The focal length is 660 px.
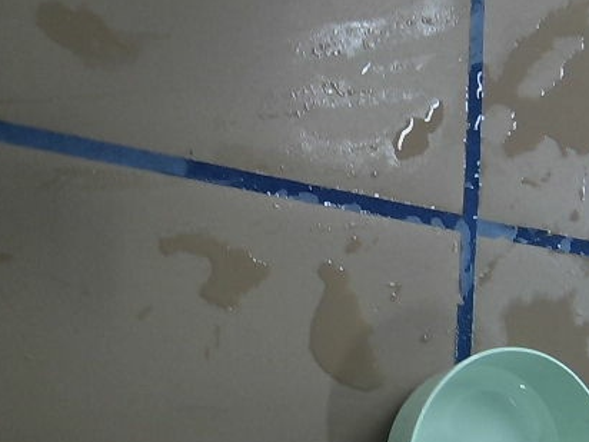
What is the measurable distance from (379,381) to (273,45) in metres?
0.183

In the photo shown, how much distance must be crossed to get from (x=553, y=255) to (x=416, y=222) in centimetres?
9.3

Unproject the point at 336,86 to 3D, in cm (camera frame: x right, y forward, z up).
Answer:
(2.3, 36.1, 7.2)

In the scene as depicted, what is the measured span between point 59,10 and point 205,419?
0.659 feet

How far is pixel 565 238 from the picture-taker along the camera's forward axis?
393mm

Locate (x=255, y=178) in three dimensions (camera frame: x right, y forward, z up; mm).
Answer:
(-19, 336, 21)

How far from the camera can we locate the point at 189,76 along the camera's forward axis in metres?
0.335

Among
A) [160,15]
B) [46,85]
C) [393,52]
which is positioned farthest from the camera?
[393,52]

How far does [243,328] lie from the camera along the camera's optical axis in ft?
1.047

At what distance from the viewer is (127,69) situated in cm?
32.6

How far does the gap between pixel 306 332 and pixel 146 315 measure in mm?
78

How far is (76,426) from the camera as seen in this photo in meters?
0.287

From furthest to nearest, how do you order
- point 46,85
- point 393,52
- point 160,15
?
point 393,52
point 160,15
point 46,85

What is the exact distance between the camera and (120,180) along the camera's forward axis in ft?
1.032

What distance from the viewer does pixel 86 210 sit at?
0.307m

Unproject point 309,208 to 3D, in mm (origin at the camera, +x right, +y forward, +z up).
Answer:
(8, 343, 7)

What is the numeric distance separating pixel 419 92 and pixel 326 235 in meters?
0.103

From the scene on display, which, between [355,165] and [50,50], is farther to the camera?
[355,165]

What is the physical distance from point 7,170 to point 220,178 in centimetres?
9.4

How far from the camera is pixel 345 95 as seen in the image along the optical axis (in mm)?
362

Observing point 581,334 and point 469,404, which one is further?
point 581,334

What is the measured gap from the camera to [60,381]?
28.9cm

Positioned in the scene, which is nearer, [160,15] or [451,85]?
[160,15]
